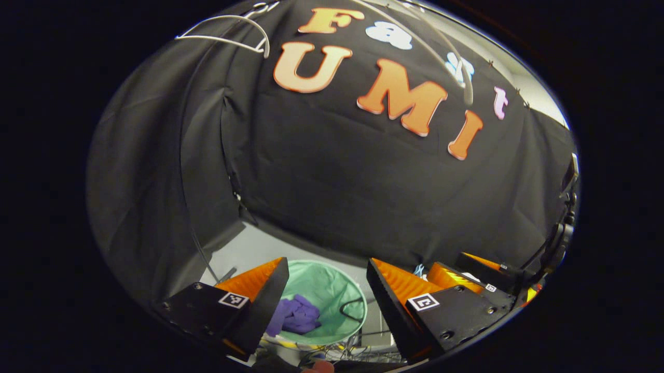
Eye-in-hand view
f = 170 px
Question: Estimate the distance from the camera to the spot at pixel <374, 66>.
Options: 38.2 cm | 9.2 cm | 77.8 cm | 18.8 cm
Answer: 38.2 cm

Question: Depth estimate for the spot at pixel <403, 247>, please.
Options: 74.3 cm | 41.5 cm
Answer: 74.3 cm

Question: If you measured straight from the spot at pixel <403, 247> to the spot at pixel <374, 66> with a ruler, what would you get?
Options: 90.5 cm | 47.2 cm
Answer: 90.5 cm

